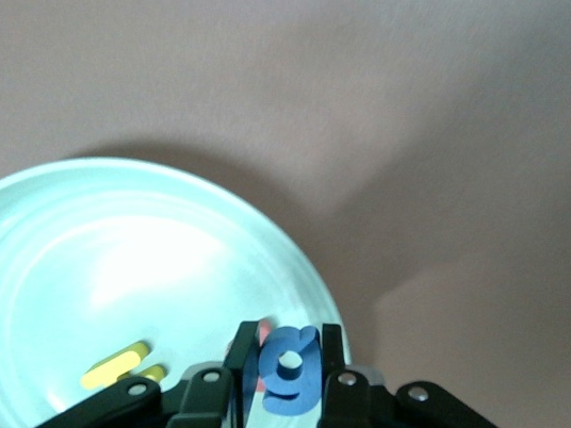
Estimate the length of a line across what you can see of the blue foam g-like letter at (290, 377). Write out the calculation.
True size ≈ 3.1 cm
Edges: (288, 327), (292, 415)
Size in the image = sqrt((292 - 288)^2 + (415 - 327)^2) = 88 px
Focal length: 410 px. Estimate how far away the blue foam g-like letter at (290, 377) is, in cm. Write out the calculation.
Depth = focal length * true size / size in the image = 410 * 3.1 / 88 = 14.4 cm
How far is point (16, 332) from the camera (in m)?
0.202
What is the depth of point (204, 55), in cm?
18.0
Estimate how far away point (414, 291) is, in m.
0.200
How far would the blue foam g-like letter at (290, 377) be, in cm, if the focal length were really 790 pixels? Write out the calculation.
Depth = focal length * true size / size in the image = 790 * 3.1 / 88 = 27.8 cm
